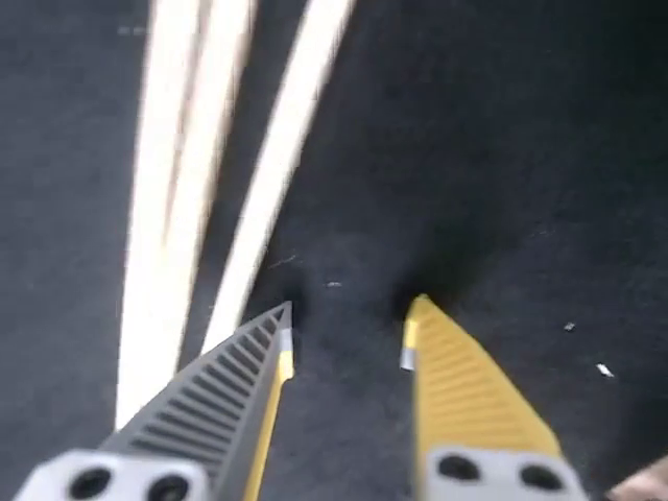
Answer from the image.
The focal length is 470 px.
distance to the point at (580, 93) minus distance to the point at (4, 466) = -59 millimeters
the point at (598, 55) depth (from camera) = 107 millimeters
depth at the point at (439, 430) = 88 millimeters
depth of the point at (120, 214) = 124 millimeters
